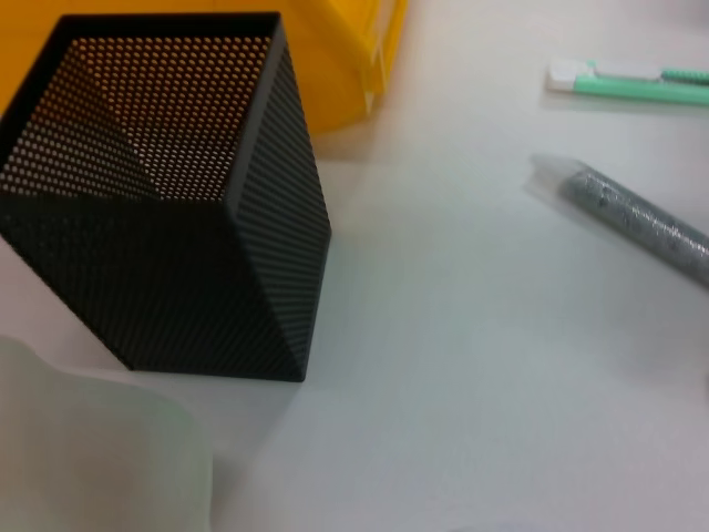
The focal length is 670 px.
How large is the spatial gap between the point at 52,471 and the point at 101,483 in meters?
0.020

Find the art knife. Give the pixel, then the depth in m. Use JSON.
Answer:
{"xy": [637, 215], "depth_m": 0.259}

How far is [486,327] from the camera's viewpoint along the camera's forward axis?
0.254 m

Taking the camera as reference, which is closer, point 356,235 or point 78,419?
point 78,419

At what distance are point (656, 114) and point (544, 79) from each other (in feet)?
0.173

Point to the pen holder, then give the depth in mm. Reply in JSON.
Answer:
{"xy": [166, 200], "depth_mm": 162}

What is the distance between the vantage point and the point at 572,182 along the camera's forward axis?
10.77 inches

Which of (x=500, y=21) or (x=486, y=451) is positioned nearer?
(x=486, y=451)

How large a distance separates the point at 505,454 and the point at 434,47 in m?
0.211

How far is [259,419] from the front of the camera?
0.245 m

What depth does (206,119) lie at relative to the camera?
9.20 inches

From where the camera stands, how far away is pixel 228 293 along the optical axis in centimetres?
19.8

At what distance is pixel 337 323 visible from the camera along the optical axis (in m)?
0.263

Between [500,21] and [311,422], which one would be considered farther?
[500,21]

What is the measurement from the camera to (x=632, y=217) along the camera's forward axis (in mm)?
260

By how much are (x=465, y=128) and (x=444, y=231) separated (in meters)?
0.059

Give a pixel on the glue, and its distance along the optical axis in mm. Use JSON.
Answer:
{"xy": [633, 82], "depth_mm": 299}

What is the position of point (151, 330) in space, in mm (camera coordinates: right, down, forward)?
(-66, 21, 227)

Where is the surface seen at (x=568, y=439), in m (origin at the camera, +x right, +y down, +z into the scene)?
(0.074, 0.057, 0.227)

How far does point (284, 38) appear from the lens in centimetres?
19.8
